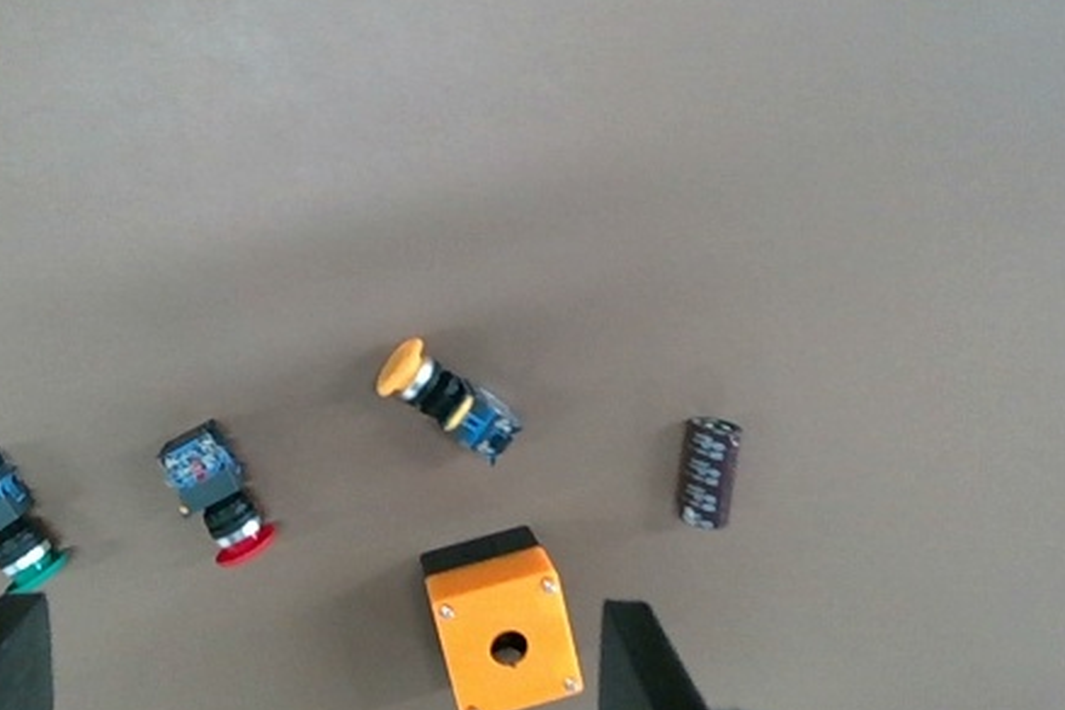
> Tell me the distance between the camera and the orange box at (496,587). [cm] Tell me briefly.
52 centimetres.
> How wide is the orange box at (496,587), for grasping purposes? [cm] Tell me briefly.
7 centimetres
